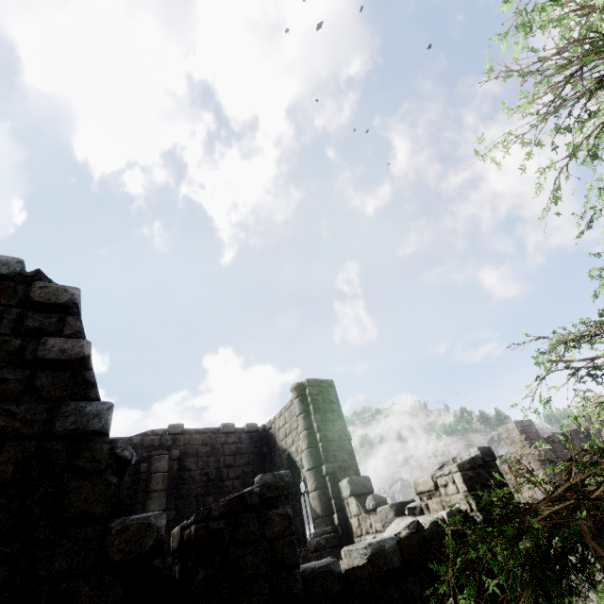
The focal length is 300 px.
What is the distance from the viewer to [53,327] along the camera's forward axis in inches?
179

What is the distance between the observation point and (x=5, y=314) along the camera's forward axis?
4367mm

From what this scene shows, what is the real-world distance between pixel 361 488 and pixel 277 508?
6.04 metres

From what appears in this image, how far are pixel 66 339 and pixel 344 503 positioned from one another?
28.2ft

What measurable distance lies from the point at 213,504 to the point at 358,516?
254 inches

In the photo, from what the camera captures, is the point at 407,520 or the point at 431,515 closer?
the point at 407,520

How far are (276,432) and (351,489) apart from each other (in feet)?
17.6

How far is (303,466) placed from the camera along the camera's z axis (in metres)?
11.3

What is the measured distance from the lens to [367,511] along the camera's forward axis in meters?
8.41

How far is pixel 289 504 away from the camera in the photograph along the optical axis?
165 inches

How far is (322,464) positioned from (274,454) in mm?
4289

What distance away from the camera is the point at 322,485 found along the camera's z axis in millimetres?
9617

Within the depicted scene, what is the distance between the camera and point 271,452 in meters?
13.8

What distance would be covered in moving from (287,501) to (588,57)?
17.4ft

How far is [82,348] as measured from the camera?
14.8 ft

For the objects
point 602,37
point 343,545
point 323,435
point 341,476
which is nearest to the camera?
point 602,37

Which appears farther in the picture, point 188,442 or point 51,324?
point 188,442

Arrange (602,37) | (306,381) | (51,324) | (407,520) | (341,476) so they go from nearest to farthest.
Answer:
(602,37) → (51,324) → (407,520) → (341,476) → (306,381)

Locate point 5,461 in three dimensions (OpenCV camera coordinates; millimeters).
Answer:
(-3409, 1827, 3469)

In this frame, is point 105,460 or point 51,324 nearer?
point 105,460

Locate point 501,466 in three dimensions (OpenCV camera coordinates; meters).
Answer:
(11.62, 9.59, 17.58)

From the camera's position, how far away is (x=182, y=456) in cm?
1255

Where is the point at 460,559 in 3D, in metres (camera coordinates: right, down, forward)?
(1.20, 1.96, 2.30)
